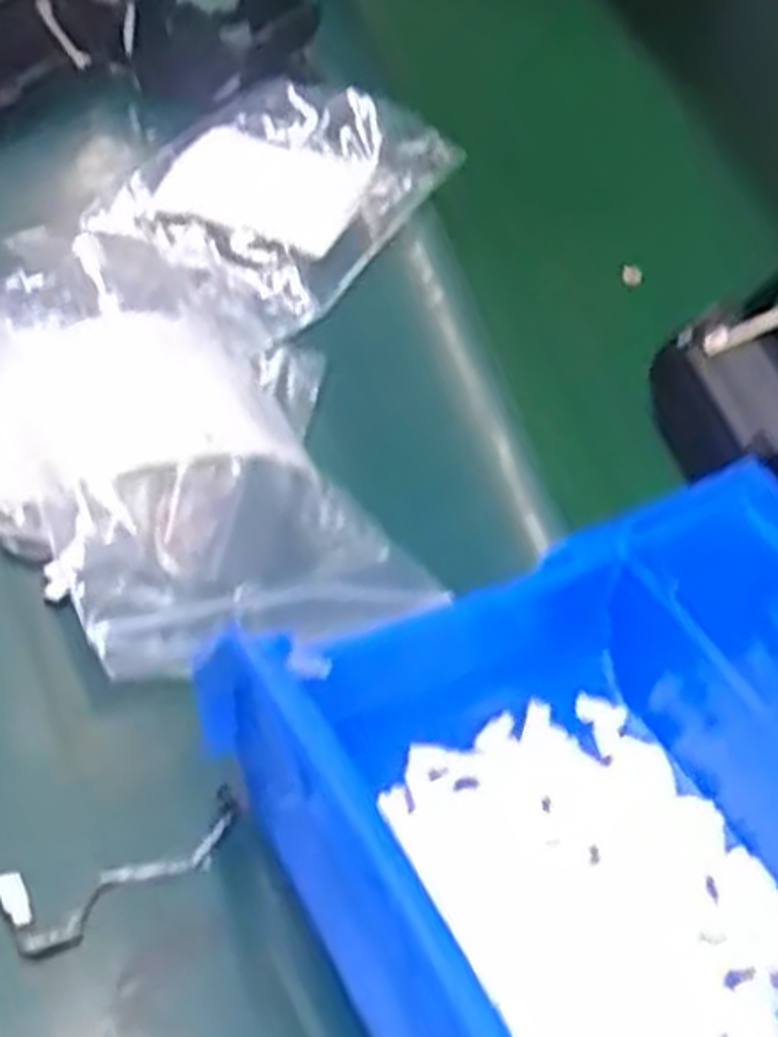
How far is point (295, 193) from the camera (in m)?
0.453
